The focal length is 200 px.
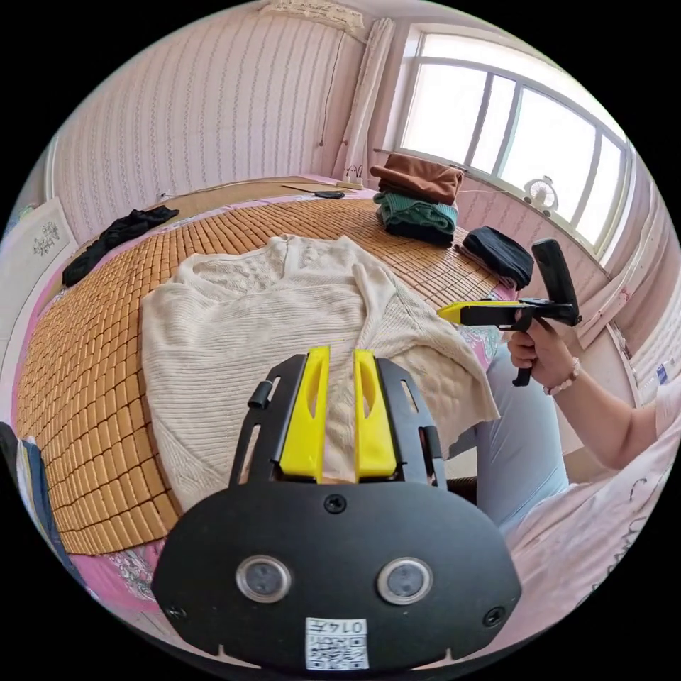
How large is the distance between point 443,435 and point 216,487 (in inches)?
11.33

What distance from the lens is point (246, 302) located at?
0.312m

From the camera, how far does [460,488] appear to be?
0.456 m

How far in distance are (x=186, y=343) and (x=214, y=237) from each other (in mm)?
472

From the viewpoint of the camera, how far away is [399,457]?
0.063 metres

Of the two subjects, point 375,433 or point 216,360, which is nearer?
point 375,433

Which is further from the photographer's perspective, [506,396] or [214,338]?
[506,396]

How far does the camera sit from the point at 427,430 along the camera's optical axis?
0.240 ft

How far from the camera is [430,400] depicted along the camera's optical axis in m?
0.254

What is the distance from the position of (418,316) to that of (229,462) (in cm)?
36.2

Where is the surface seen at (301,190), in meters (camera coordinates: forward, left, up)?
(1.066, 0.279, 1.040)

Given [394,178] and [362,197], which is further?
[362,197]

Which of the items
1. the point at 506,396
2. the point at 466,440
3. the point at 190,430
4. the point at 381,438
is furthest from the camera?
the point at 466,440

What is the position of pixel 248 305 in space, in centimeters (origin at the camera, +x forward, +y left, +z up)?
(30.8, 15.8, 7.0)

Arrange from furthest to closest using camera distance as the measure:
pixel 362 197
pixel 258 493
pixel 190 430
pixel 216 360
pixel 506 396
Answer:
pixel 362 197 > pixel 506 396 > pixel 216 360 > pixel 190 430 > pixel 258 493

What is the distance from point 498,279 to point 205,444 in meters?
0.939

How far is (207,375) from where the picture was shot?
0.223 metres

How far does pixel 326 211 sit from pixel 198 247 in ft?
1.840

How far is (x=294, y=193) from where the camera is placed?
990mm

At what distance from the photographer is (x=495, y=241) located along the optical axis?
2.132ft

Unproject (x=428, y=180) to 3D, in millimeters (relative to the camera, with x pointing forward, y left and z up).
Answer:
(578, -339, 658)

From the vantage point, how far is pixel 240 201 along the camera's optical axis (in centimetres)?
81.5

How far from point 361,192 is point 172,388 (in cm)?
163.7
